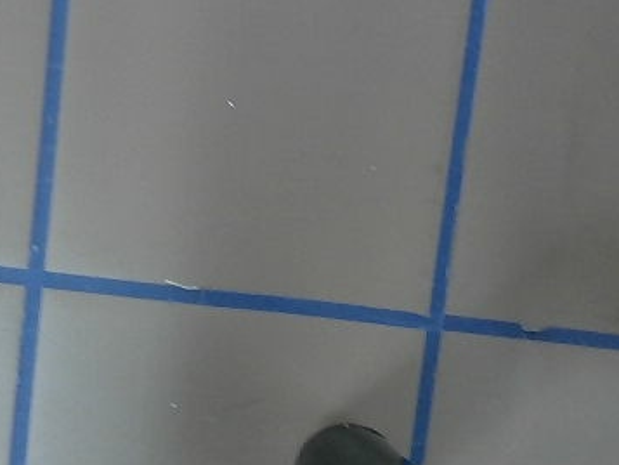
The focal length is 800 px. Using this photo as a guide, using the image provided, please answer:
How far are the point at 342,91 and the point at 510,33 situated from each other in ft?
0.35

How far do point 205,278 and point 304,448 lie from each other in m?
0.12

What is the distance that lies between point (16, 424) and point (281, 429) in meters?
0.16

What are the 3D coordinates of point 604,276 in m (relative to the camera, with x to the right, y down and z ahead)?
(0.183, 0.028, 0.515)

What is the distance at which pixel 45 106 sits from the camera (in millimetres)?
463

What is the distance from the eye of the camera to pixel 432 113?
0.50 m

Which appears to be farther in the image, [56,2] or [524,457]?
[524,457]

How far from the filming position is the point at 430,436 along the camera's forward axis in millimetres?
497

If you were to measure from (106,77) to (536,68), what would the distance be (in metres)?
0.26

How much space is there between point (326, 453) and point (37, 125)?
0.25m

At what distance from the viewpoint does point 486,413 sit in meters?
0.50

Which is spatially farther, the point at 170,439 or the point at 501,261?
the point at 501,261

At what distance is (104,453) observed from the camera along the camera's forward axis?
466 mm

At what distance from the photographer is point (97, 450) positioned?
0.47m

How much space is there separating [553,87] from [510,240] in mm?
96

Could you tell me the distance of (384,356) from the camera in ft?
1.62

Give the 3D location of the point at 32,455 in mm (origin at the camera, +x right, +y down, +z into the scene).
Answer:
(-166, 133, 459)

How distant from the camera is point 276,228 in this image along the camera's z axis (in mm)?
484

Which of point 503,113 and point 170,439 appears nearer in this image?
point 170,439

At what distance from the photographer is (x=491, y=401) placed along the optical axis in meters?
0.50

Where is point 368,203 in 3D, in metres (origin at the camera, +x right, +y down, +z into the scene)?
(0.035, -0.017, 0.492)
